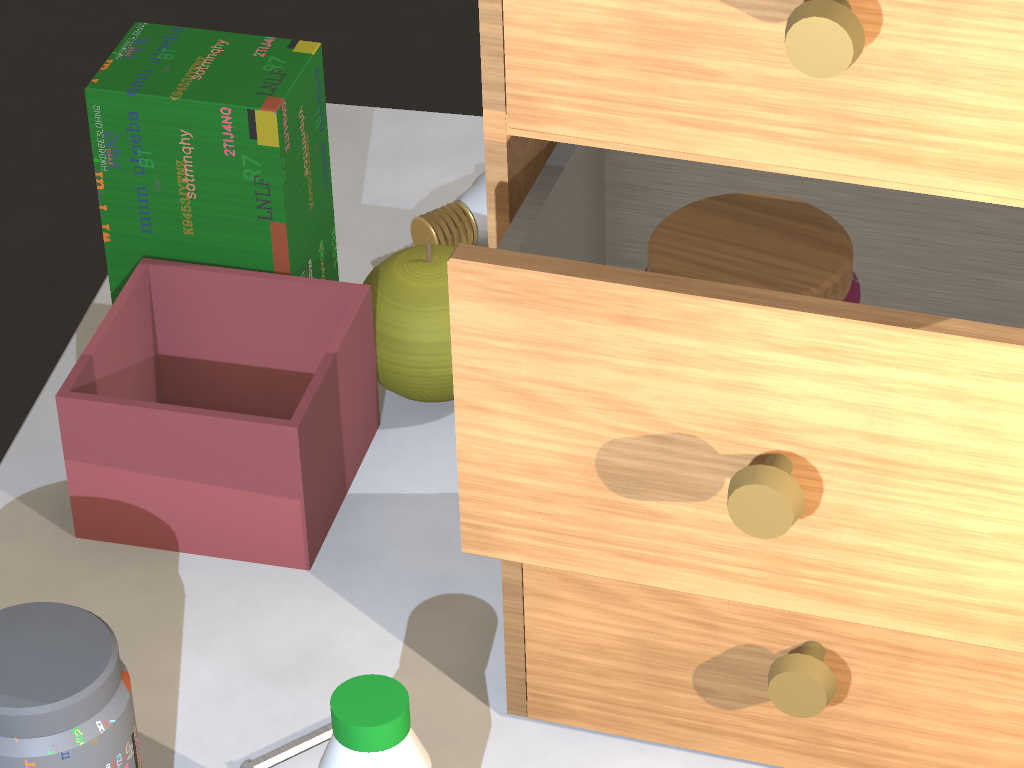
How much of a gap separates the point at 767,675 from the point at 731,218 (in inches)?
8.19

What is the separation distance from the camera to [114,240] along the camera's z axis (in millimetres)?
1479

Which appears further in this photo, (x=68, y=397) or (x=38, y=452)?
(x=38, y=452)

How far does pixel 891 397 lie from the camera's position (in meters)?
1.06

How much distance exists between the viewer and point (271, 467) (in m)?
1.38

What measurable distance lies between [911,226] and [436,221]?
42.0cm

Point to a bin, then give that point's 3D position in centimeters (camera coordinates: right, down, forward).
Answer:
(214, 455), at (-13.4, 3.2, 137.9)

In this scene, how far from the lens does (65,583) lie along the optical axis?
140.3cm

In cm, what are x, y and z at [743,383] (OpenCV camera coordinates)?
(8.1, 0.0, 107.6)

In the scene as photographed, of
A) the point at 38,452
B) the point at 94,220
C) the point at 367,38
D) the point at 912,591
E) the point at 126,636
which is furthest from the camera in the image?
the point at 367,38

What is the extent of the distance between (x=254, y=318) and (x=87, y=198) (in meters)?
1.98

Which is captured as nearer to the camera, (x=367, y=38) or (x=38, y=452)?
(x=38, y=452)

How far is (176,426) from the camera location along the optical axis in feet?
4.51

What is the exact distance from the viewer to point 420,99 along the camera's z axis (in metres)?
3.57

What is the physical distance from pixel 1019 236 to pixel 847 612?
17.8 centimetres

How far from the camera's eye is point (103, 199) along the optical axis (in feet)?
4.81

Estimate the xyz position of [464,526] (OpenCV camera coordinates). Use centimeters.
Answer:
(-1.8, 5.4, 115.6)

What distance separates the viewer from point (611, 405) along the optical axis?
3.610 ft
